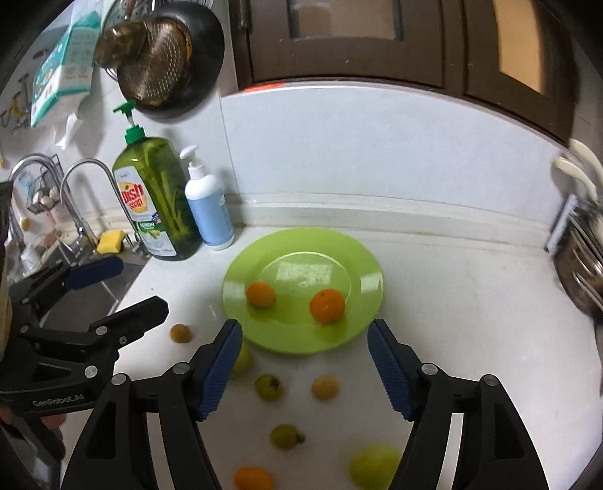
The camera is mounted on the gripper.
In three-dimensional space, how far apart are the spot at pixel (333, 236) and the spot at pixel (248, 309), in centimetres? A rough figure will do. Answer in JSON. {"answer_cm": 18}
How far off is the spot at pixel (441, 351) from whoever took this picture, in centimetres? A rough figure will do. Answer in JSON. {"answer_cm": 23}
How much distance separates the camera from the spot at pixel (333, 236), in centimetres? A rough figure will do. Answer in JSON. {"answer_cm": 37}
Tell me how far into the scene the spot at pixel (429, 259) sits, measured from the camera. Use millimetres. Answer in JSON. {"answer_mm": 348}
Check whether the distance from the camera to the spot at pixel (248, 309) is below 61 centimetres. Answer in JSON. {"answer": true}
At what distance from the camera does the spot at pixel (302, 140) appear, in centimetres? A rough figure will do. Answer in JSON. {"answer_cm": 33}
